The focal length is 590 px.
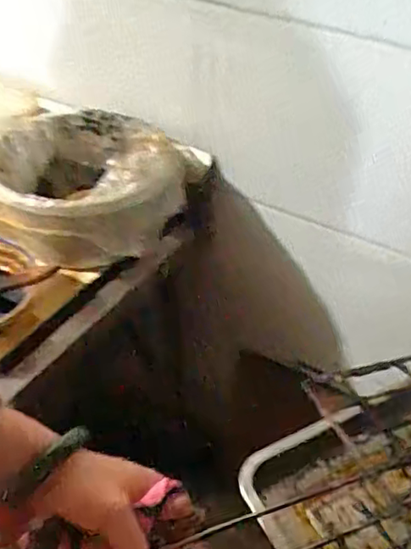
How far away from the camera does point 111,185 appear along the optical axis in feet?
2.848

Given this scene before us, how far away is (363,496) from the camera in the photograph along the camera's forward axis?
66.7cm

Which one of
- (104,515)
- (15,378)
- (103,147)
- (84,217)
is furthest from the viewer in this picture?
(103,147)

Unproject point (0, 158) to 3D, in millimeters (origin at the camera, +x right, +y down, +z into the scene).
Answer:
(-315, -177, 943)

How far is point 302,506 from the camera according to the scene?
67.4 cm

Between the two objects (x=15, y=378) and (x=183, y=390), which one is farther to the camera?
(x=183, y=390)

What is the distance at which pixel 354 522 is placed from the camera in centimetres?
66.2

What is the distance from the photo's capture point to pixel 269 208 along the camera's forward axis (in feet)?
3.510

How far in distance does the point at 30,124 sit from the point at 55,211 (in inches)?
8.92

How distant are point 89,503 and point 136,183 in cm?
53.5

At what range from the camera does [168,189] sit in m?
0.913

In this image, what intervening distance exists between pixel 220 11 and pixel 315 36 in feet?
0.586

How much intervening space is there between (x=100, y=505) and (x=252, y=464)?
11.89 inches

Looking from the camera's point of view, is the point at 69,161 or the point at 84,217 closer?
the point at 84,217

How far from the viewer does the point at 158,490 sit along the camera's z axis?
432 mm

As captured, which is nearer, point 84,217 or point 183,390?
point 84,217

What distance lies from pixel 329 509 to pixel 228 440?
42.5 centimetres

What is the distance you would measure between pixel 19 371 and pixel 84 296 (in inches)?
6.87

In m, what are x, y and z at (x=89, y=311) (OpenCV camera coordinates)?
(-0.177, 0.057, 0.917)

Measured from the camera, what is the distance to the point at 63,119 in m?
1.040

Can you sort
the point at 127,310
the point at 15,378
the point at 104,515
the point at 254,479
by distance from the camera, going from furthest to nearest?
1. the point at 127,310
2. the point at 15,378
3. the point at 254,479
4. the point at 104,515

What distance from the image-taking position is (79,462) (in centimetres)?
42.7

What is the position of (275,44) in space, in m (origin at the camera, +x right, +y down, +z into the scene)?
(0.133, -0.433, 1.131)
